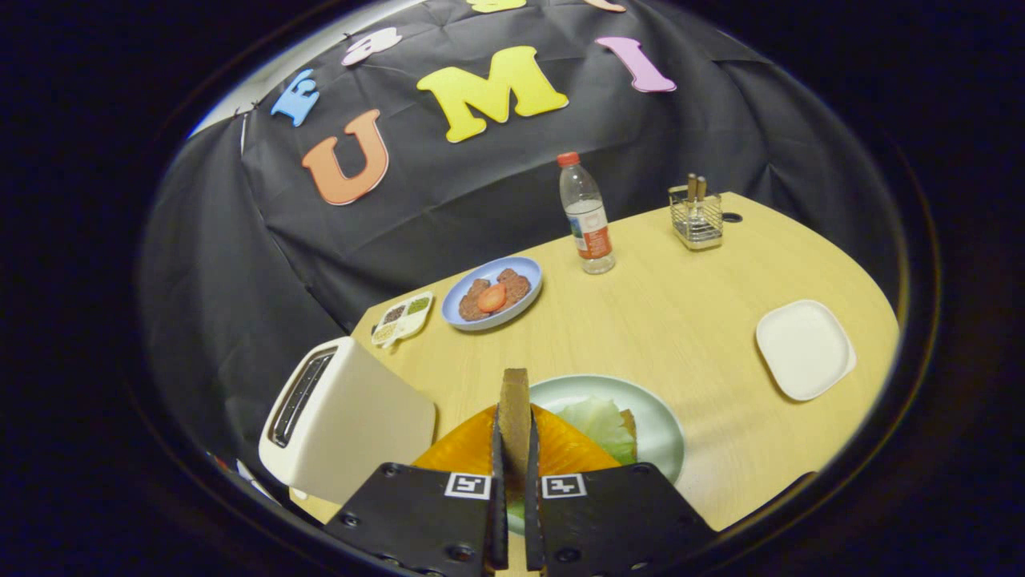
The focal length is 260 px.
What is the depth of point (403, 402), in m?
0.23
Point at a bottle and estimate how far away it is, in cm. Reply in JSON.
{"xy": [578, 189], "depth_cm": 36.0}
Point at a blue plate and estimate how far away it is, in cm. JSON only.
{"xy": [524, 265], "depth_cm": 53.1}
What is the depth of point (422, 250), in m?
0.75
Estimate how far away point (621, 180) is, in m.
0.64
